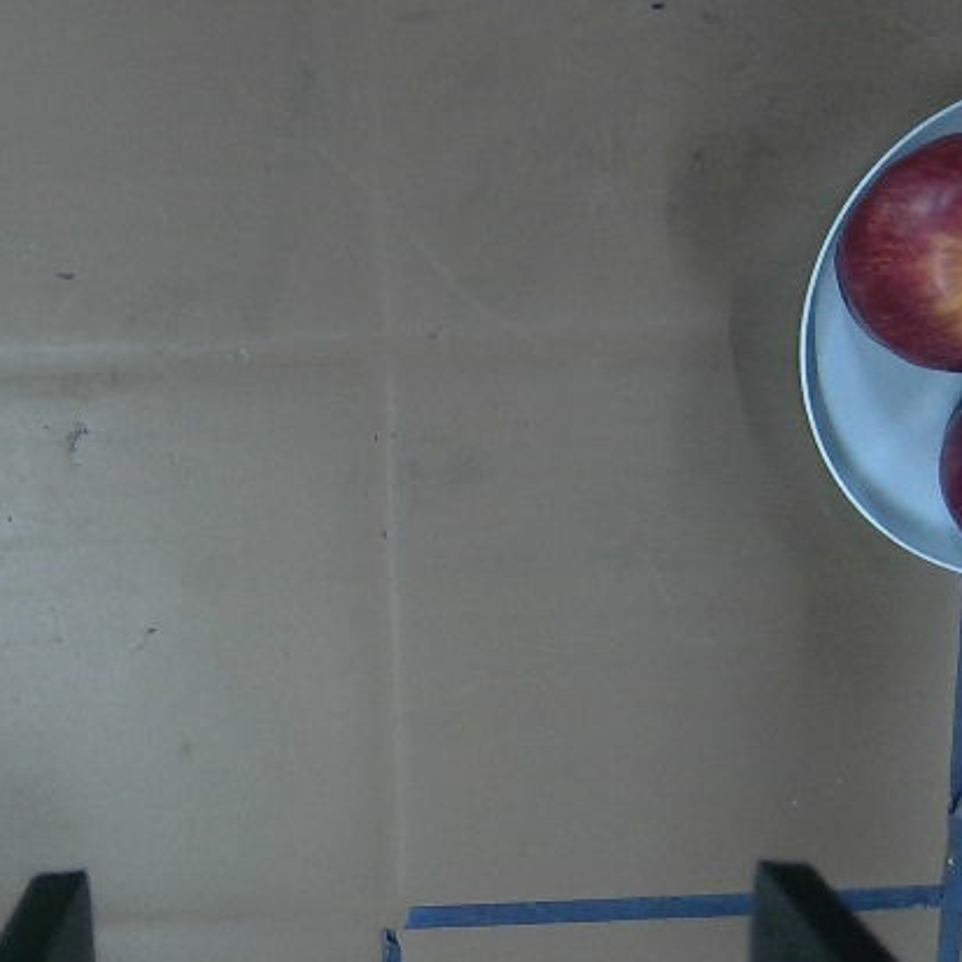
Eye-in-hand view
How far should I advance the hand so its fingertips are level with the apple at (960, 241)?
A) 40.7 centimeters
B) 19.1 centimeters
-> B) 19.1 centimeters
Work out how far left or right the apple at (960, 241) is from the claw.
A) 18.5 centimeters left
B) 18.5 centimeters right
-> B) 18.5 centimeters right
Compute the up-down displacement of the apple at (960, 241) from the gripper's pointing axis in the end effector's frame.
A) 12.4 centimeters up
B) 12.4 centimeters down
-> A) 12.4 centimeters up
